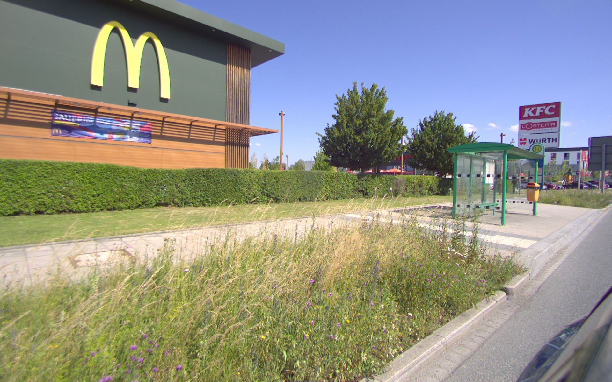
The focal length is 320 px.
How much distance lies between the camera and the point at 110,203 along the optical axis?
31.4ft

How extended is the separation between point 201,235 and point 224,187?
5.37 m

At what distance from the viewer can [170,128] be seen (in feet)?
54.1

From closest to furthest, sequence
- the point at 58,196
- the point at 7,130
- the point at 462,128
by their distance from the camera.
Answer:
1. the point at 58,196
2. the point at 7,130
3. the point at 462,128

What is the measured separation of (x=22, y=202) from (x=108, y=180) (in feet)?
6.64

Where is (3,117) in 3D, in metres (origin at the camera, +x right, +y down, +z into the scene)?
(-11.61, -2.62, 12.30)

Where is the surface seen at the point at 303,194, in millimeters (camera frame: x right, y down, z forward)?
(97, 330, 14694)

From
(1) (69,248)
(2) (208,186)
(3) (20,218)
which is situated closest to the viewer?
(1) (69,248)

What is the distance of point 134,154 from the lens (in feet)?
50.6

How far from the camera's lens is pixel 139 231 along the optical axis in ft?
22.0

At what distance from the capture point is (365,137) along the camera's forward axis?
55.7ft

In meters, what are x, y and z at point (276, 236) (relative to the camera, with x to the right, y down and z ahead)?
(-0.55, 1.03, 6.92)

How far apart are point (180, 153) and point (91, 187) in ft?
26.0

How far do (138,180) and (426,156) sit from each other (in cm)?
2106

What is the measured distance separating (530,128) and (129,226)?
3711 inches

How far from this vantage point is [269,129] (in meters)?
19.5

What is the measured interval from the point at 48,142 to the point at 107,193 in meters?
6.37

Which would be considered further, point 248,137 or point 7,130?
point 248,137

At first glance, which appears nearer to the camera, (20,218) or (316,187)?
(20,218)

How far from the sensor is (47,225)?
23.6 feet

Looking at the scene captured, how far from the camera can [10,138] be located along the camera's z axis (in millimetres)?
12450

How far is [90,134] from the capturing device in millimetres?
14168

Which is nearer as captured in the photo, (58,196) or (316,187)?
(58,196)
